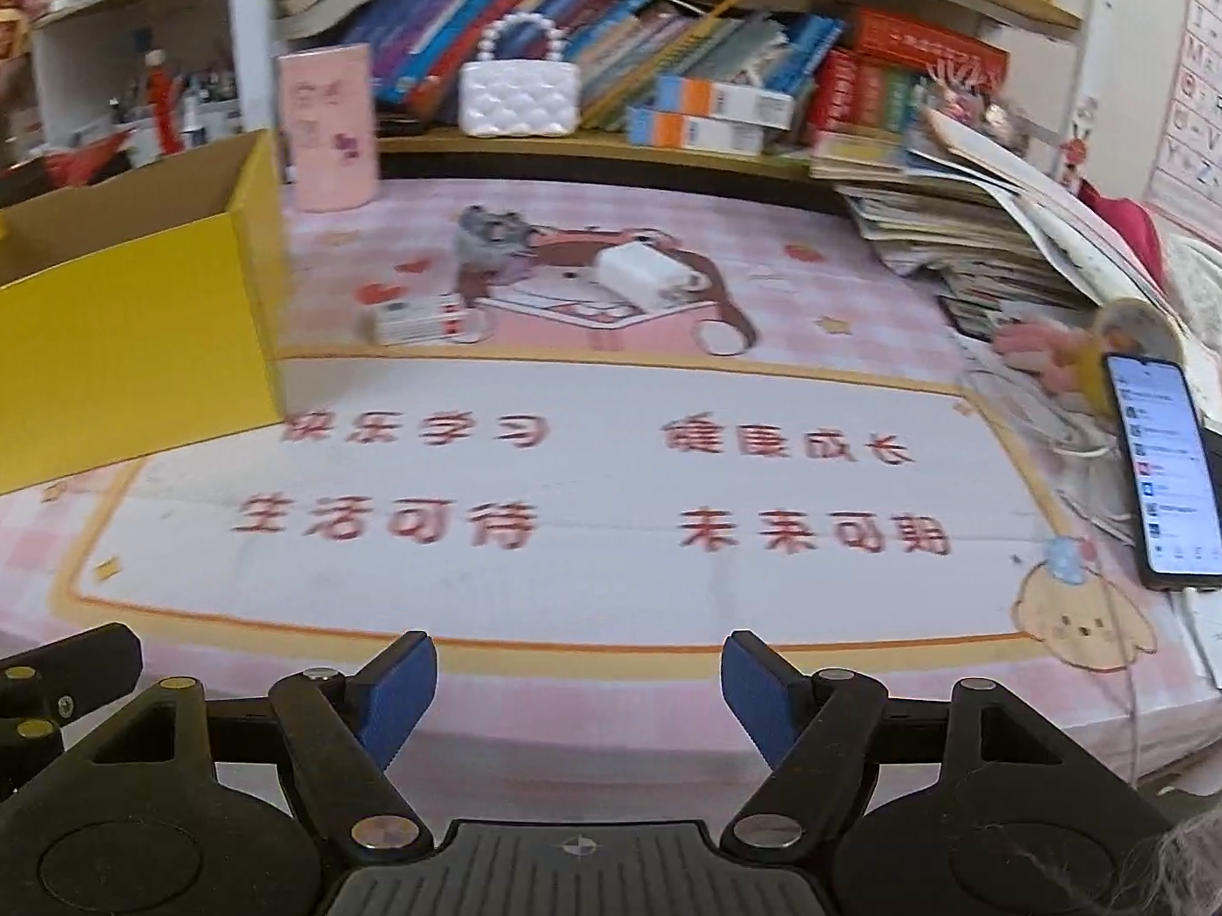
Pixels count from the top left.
1. How far away does the small white-and-red packet sit from the point where this was shot? Give it in centimeters.
Roughly 36.8 centimeters.
2. Along the viewing direction, how far away is the white quilted purse? Give it in centimeters.
Roughly 58.9 centimeters.
3. What is the longest measurement of the white charger block? Give it in centimeters.
Roughly 7.3 centimeters.
4. If you stretched a string from the white quilted purse at [519, 97] straight to the pink card at [327, 132], how long would it be? Give it in centimeters.
Roughly 20.8 centimeters.
